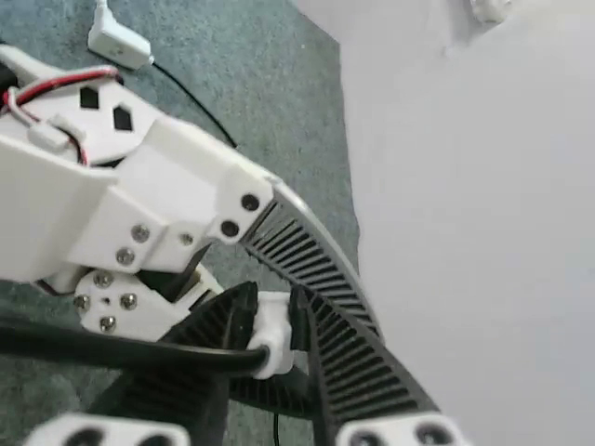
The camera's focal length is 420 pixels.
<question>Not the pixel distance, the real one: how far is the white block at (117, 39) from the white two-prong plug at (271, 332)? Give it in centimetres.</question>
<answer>around 36.3 cm</answer>
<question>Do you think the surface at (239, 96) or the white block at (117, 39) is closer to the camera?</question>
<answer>the white block at (117, 39)</answer>
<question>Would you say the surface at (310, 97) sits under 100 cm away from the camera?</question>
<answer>yes</answer>
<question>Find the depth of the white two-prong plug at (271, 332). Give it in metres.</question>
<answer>around 0.119 m</answer>
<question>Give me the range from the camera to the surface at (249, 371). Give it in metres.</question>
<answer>around 0.104 m</answer>
